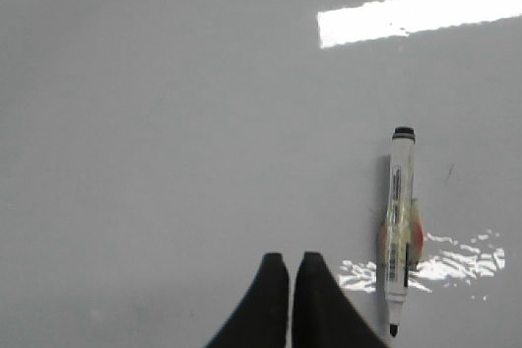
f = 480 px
how long is the marker @ x=400, y=219
A rough figure will do. The physical length of the marker @ x=400, y=219 comes to roughly 14cm.
3cm of clearance, enough for the marker @ x=400, y=219? Yep
